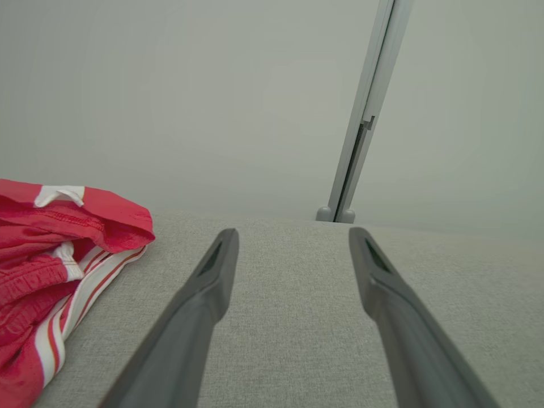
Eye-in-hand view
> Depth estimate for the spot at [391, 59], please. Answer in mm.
roughly 618 millimetres
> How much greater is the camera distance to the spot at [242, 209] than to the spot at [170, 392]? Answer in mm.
roughly 722 millimetres
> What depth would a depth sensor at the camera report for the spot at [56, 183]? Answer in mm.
roughly 734 millimetres
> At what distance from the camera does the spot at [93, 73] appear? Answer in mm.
roughly 622 millimetres
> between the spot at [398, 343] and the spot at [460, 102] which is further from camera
the spot at [460, 102]
